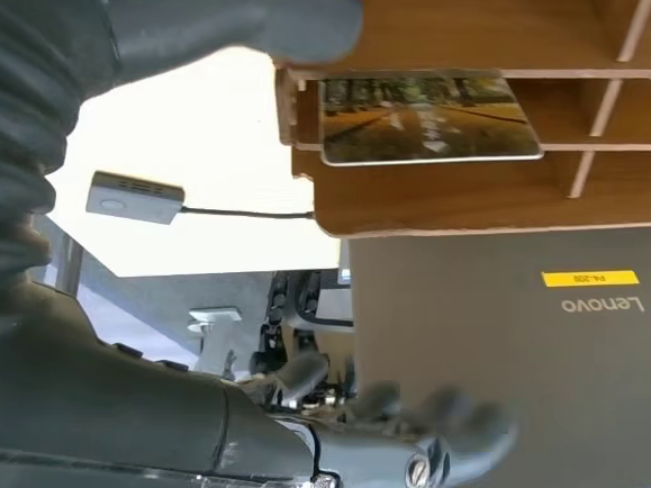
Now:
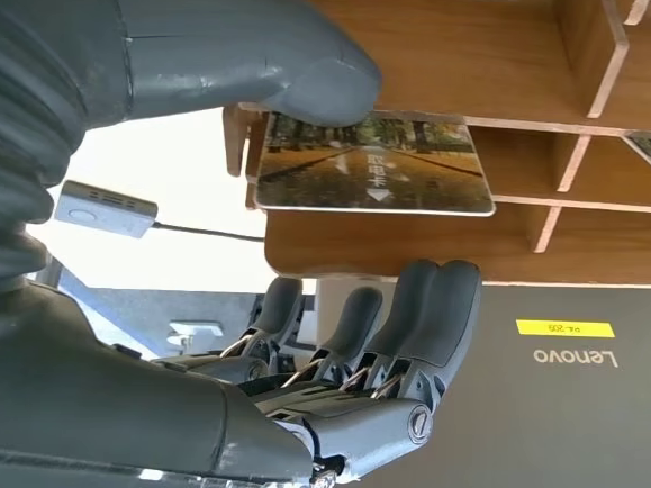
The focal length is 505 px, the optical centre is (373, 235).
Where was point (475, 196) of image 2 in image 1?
[523, 141]
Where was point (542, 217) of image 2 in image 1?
[575, 164]
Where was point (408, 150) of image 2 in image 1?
[454, 104]
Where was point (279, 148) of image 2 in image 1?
[335, 112]
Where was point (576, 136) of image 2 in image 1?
[607, 81]
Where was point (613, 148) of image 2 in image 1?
[642, 92]
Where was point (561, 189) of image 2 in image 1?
[594, 134]
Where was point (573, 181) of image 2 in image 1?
[606, 125]
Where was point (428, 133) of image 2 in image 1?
[470, 88]
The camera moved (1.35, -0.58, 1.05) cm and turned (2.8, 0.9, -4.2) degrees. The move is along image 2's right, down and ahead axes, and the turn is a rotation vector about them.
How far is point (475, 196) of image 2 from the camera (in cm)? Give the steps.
Match in image 1: (523, 141)
Lens distortion: small
With the camera's turn undone = (523, 141) rotated by (-2.8, -0.9, 4.2) degrees = (519, 177)
Disparity in x = 519 − 475 = 44 px
Pixels from centre = 519 − 373 = 146 px
Depth = (focal length × move right − pixels from centre × move ahead) / disparity = (505 × 1.35 − 146 × 1.05) / 44 = (681.75 − 153.3) / 44 = 528.45 / 44 = 12.0 cm
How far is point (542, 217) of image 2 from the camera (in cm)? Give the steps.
Match in image 1: (575, 164)
Lens distortion: small
With the camera's turn undone = (575, 164) rotated by (-2.8, -0.9, 4.2) degrees = (569, 204)
Disparity in x = 569 − 542 = 27 px
Pixels from centre = 569 − 373 = 196 px
Depth = (focal length × move right − pixels from centre × move ahead) / disparity = (505 × 1.35 − 196 × 1.05) / 27 = (681.75 − 205.8) / 27 = 475.95 / 27 = 17.6 cm
